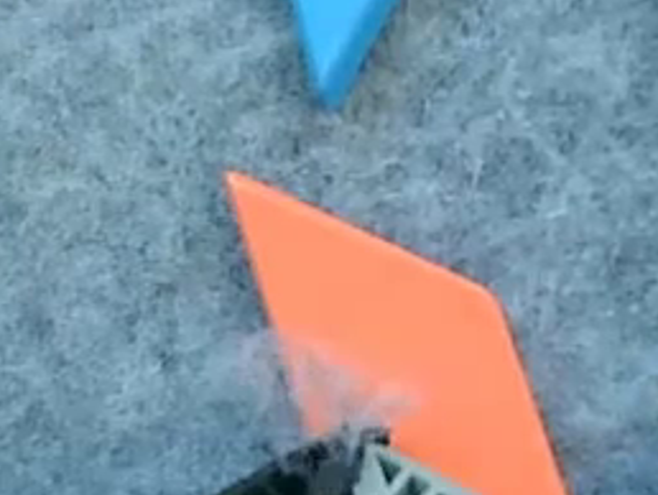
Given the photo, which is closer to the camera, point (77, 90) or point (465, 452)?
point (465, 452)

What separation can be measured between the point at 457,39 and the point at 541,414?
0.046m

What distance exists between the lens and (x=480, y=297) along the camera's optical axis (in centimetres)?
12.6

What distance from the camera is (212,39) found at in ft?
0.479

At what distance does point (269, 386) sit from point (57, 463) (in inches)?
1.14

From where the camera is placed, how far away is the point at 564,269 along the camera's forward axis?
13.3 cm

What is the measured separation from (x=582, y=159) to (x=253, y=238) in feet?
0.130

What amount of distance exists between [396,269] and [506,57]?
3.0 centimetres

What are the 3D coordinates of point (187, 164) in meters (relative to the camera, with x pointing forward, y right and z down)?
(0.145, -0.018, -0.010)

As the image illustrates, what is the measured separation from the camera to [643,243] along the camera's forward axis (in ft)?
0.432

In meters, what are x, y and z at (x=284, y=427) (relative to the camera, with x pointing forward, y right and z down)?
(0.135, -0.005, 0.021)

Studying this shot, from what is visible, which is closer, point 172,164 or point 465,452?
point 465,452

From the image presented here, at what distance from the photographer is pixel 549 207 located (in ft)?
0.442

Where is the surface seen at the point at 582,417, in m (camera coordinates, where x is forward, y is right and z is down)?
(0.131, 0.029, 0.020)

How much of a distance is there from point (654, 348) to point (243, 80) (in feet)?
0.195

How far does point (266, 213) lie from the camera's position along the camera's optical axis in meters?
0.133

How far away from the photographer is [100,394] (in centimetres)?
14.4

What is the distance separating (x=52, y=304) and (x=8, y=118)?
0.025 metres

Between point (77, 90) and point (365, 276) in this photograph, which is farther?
point (77, 90)

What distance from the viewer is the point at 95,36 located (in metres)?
0.150

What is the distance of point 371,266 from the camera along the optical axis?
129 millimetres
